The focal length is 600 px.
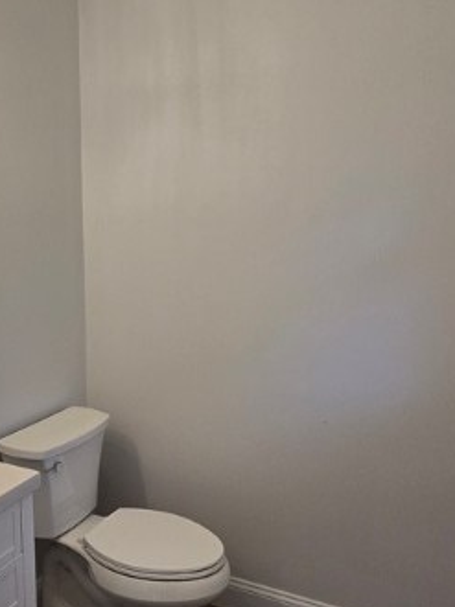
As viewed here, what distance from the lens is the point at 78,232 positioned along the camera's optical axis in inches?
87.5

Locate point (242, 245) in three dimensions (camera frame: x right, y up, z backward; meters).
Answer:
(0.03, 0.19, -2.06)

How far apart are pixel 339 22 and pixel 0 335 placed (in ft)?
4.62

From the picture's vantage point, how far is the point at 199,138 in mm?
2055

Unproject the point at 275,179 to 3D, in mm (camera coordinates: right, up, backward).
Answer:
(139, 400, -1987)

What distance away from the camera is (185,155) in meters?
2.08

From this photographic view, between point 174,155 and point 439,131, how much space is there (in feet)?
2.71

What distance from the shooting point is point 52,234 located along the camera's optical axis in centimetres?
207

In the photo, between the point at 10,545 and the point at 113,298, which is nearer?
the point at 10,545

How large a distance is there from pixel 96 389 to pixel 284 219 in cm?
99

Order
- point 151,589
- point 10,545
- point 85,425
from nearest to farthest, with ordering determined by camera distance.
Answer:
point 10,545 → point 151,589 → point 85,425

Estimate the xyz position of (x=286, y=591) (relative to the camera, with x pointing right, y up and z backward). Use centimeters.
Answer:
(19, -101, -216)

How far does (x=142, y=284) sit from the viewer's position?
2.20 metres

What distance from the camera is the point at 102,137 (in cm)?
218

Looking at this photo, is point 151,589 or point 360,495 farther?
point 360,495

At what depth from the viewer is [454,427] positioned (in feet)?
6.23

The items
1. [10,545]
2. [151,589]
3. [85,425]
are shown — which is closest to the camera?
[10,545]

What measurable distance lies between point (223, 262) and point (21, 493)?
1058 mm

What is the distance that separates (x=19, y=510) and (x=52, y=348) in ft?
2.76

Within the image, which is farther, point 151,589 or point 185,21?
point 185,21

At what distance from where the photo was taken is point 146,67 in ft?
6.84

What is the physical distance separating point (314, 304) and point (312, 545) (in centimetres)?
83

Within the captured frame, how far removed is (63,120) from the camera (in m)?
2.09
